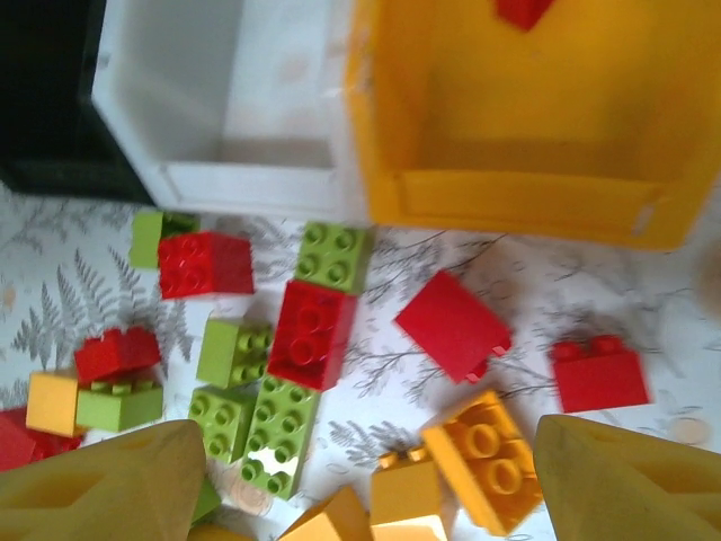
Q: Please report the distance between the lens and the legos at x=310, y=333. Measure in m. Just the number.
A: 0.215
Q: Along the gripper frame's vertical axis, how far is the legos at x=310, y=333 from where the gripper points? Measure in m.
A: 0.047 down
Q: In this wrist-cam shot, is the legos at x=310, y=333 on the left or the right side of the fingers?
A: left
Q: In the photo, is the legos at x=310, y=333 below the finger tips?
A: no
